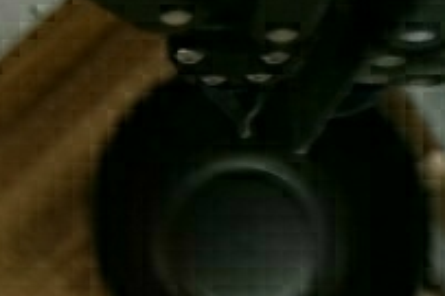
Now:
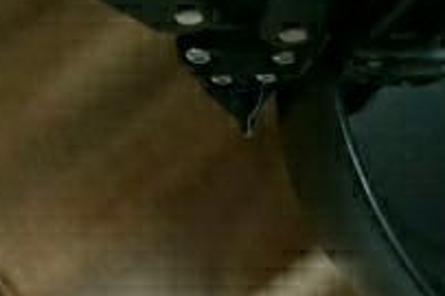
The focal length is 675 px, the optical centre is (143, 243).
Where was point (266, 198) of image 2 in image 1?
[195, 294]
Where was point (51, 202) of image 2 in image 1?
out of view
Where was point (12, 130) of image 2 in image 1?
out of view
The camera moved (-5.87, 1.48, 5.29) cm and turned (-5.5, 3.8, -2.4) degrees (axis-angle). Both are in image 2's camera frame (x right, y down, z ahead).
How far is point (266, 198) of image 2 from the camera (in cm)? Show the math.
Same point in image 1: (195, 294)
Lens distortion: small
Without the rotation = (195, 294) rotated by (5.5, -3.8, 2.4) degrees = (149, 230)
Disparity in x = 149 - 266 = -117 px
Pixels from centre = 149 - 143 = 6 px
Depth = (focal length * move right - pixels from centre * move ahead) / disparity = (675 * (-5.87) - 6 * 5.29) / (-117) = (-3962.25 - 31.74) / (-117) = -3993.99 / (-117) = 34.1 cm
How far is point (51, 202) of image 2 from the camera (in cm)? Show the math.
Same point in image 1: out of view, so can't triangulate
Depth ~ 33.8 cm
